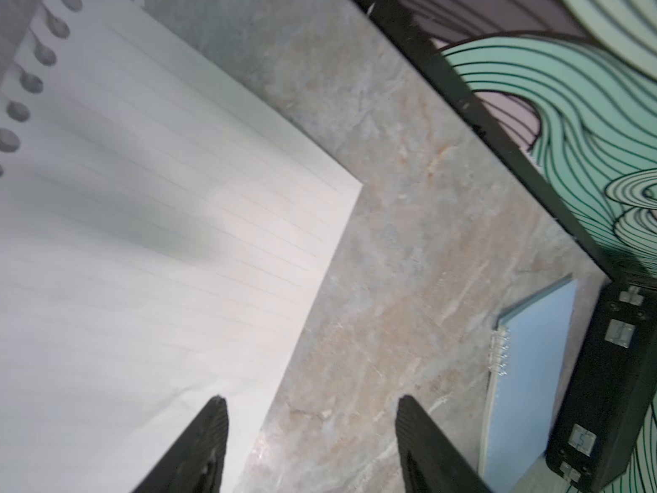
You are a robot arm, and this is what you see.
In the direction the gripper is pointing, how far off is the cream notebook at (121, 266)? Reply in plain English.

Looking down the gripper's axis, the fingertips are behind the cream notebook at (121, 266) by 1.6 inches.

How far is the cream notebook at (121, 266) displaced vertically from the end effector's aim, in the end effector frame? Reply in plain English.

To line the gripper up with the cream notebook at (121, 266) in its own frame, it must move 1.0 inches up.

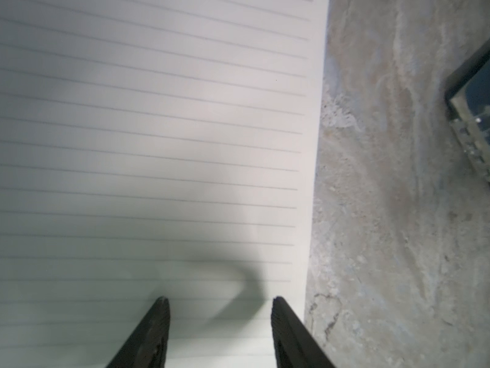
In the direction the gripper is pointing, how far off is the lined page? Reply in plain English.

Looking down the gripper's axis, the fingertips are behind the lined page by 1.2 inches.

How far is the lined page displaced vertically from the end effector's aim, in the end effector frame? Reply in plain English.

To line the gripper up with the lined page in its own frame, it must move 2.8 inches up.

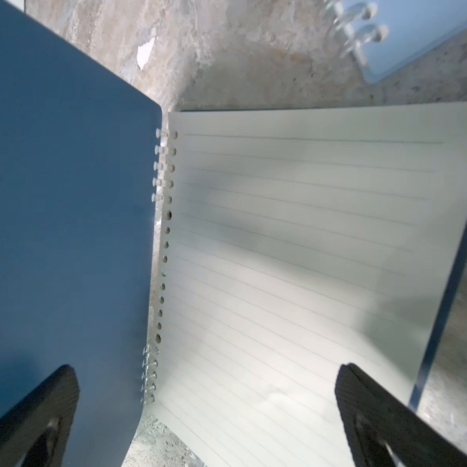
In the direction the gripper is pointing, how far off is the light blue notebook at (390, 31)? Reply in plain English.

Looking down the gripper's axis, the fingertips are behind the light blue notebook at (390, 31) by 2.4 inches.

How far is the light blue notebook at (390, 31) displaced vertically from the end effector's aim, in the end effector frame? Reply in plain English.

To line the gripper up with the light blue notebook at (390, 31) in its own frame, it must move 4.2 inches up.

